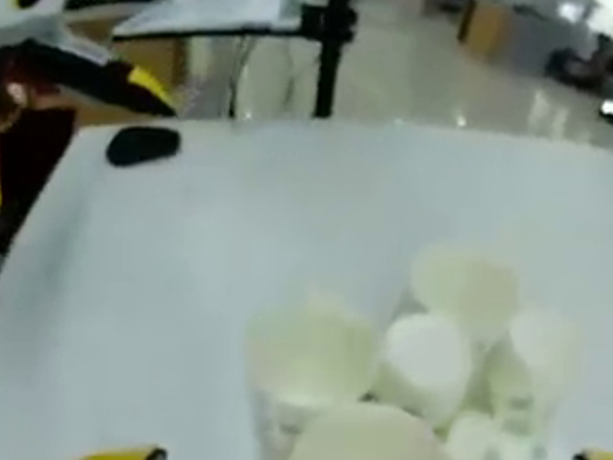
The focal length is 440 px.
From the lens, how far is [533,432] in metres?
0.209

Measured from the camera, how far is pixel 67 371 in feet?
0.916

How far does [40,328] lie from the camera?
1.009 feet

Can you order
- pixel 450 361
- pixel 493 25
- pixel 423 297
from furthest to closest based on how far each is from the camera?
pixel 493 25 > pixel 423 297 > pixel 450 361

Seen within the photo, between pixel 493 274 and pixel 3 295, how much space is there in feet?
1.351

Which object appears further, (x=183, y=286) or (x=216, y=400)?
(x=183, y=286)

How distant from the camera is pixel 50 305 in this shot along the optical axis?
32.7 cm

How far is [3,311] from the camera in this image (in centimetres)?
31.5

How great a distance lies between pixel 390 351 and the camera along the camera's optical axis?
0.726ft

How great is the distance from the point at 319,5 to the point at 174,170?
40.4cm

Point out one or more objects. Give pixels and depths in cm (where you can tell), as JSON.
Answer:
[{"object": "clustered paper cups", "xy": [415, 413]}, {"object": "tabletop", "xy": [137, 278], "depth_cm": 36.3}]

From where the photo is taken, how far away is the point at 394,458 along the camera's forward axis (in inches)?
6.78

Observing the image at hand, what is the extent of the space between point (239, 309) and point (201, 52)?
2.241 m

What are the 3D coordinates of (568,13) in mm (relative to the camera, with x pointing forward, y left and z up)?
(4475, -3263, 2922)

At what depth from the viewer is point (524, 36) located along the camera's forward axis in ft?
13.958

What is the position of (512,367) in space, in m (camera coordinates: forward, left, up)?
(0.223, -0.117, -0.078)

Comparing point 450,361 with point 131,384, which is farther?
point 131,384

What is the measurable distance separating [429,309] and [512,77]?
4.933 metres
